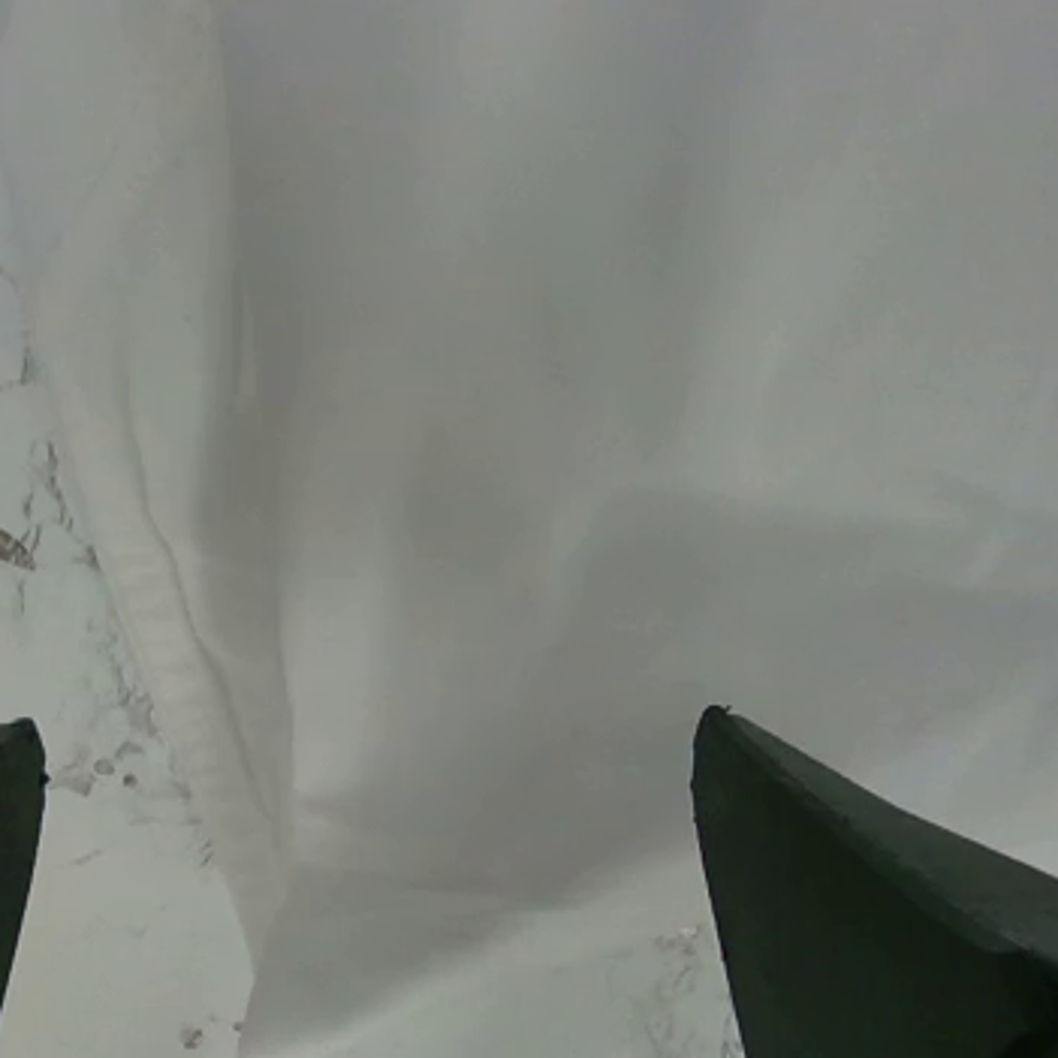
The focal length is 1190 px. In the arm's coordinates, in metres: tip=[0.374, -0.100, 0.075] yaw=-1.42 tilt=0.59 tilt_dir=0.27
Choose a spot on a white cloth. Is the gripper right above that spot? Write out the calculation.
White cloth: pixel (764, 293)
Spot straight below the gripper: (393, 609)
Offset right in the picture ≈ 0.059 m
Offset up in the picture ≈ 0.054 m
Picture right, in the arm's axes = (cos(yaw), sin(yaw)) = (cos(-1.42), sin(-1.42)) = (0.150, -0.989)
Picture up, in the arm's axes = (-sin(yaw), cos(yaw)) = (0.989, 0.150)
Move = offset right × picture right + offset up × picture up = 0.059 × (0.150, -0.989) + 0.054 × (0.989, 0.150) = (0.062, -0.050) m
Target = tip + move = (0.374, -0.100) + (0.062, -0.050) = (0.436, -0.150) m
Length of the move = √(0.062² + (-0.050)²) = 0.080 m
Lined up (within 0.02 m)? 0.080 ≥ 0.02, so no
